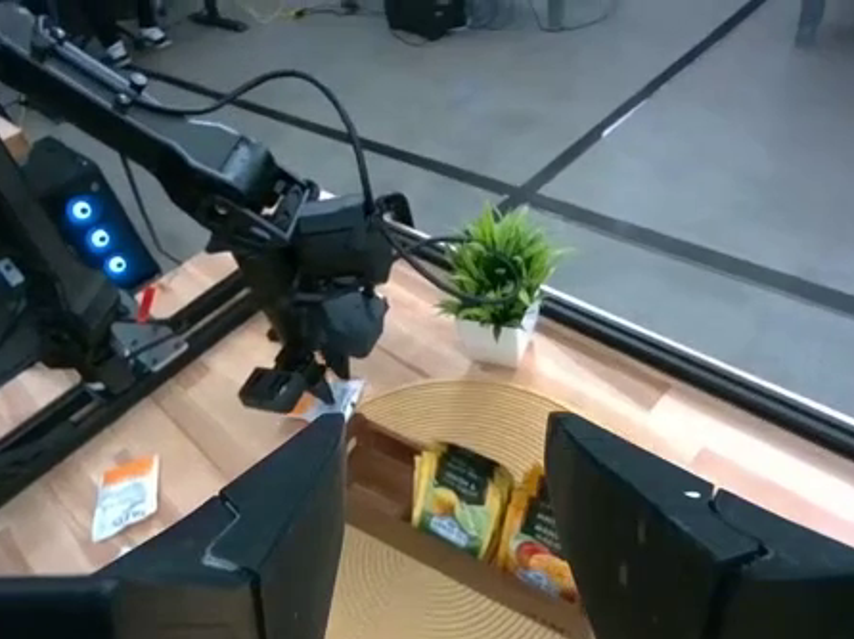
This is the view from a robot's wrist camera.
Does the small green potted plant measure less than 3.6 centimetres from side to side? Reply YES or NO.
NO
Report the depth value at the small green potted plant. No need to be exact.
Around 56 centimetres.
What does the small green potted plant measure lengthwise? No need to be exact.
It comes to about 15 centimetres.
